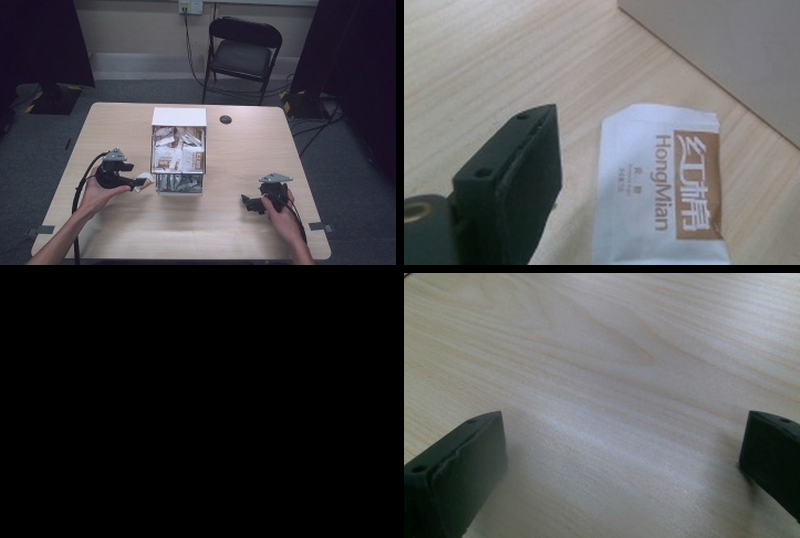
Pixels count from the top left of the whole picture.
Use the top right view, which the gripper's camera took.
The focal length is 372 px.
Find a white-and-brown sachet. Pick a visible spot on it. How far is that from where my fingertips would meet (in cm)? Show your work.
Where the fingertips would meet: at (678, 129), depth ≈ 11.4 cm
White-and-brown sachet: at (660, 190), depth ≈ 14.3 cm
Forward = object depth - fingertip depth = 14.3 - 11.4 = 2.9 cm
Right of the fingertips ≈ -0.4 cm
Down from the fingertips ≈ 2.6 cm
Distance = √(forward² + right² + down²) = √(2.9² + (-0.4)² + 2.6²) = 3.9 cm
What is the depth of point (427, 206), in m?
0.065
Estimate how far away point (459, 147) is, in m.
0.148
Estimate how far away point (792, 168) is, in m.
0.159
